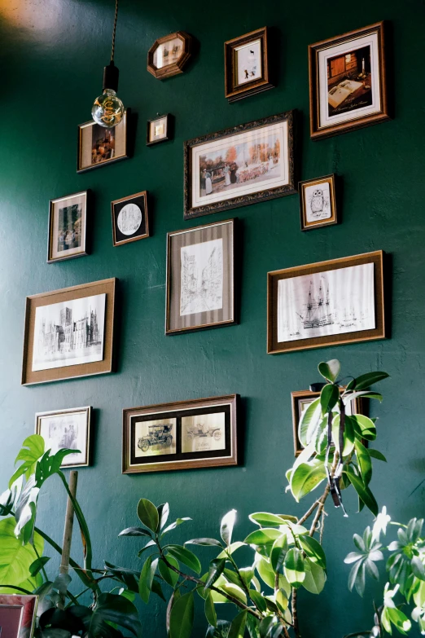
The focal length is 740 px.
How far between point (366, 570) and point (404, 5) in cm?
215

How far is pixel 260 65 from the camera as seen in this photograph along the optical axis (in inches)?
126

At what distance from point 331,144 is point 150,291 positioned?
3.36ft

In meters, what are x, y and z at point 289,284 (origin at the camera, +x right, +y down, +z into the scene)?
(0.31, -0.14, 2.94)

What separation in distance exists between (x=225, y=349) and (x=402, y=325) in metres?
0.75

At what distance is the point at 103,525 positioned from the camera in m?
3.21

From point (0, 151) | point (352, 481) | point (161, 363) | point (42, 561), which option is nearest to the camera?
point (352, 481)

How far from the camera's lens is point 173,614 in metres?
2.30

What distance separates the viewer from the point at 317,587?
7.54 ft

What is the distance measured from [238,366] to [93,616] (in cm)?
111

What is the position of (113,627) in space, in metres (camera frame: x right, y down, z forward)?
(-0.36, 1.11, 2.65)

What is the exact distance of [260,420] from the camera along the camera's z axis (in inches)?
115

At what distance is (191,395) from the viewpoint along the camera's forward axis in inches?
122

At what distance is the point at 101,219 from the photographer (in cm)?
360

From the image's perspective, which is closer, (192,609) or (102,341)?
(192,609)

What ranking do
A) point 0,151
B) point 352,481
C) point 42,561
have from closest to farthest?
1. point 352,481
2. point 42,561
3. point 0,151

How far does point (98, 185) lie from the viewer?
3.66 metres

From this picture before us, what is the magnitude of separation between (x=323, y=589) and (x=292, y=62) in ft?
7.03

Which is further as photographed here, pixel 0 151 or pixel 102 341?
pixel 0 151

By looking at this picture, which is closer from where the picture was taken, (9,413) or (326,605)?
(326,605)

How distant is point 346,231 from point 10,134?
2152 millimetres

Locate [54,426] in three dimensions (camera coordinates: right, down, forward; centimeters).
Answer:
(-74, 51, 346)

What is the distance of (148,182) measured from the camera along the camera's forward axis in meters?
3.48
